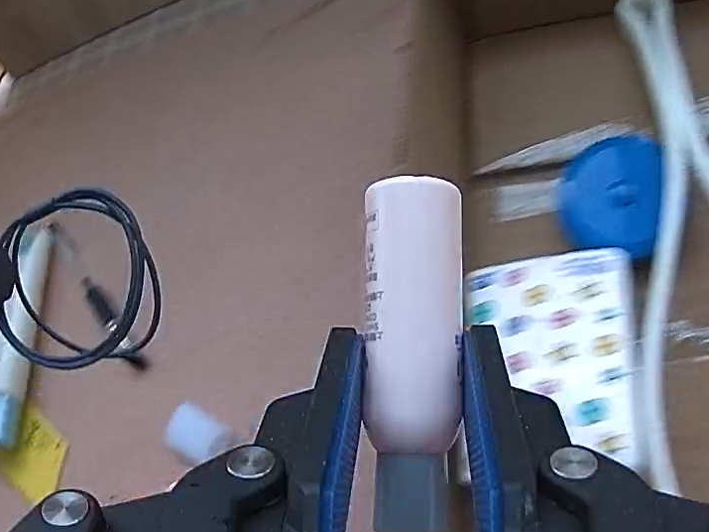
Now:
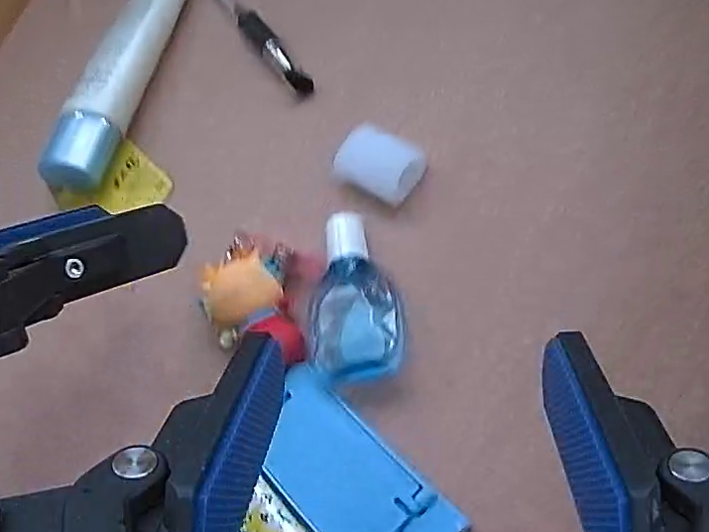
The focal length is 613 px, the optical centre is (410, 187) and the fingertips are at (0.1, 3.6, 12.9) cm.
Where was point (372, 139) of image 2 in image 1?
[190, 415]
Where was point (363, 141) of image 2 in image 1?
[184, 417]
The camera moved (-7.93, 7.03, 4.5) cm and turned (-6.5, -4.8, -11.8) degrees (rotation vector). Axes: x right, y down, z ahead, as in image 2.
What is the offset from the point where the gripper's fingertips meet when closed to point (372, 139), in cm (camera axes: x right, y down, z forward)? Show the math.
Same point in image 1: (190, 415)
Lens distortion: too large to triangulate
Depth by eye ≈ 21.5 cm
Right of the camera = (x - centre x) × depth / focal length = (372 - 410) × 21.5 / 613 = -1.3 cm
Down from the camera = (y - centre y) × depth / focal length = (139 - 187) × 21.5 / 613 = -1.7 cm
Offset = (right, down, depth) - fingertips = (-1.3, -1.7, 21.5) - (0.1, 3.6, 12.9) = (-1.4, -5.3, 8.6) cm
Is that point where the fingertips would close? no
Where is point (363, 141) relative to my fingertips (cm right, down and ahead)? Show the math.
Same point in image 1: (184, 417)
Lens distortion: too large to triangulate
Depth by eye ≈ 21.6 cm
Right of the camera = (x - centre x) × depth / focal length = (363 - 410) × 21.6 / 613 = -1.7 cm
Down from the camera = (y - centre y) × depth / focal length = (141 - 187) × 21.6 / 613 = -1.6 cm
Offset = (right, down, depth) - fingertips = (-1.7, -1.6, 21.6) - (0.1, 3.6, 12.9) = (-1.8, -5.2, 8.7) cm
Is that point where the fingertips would close? no
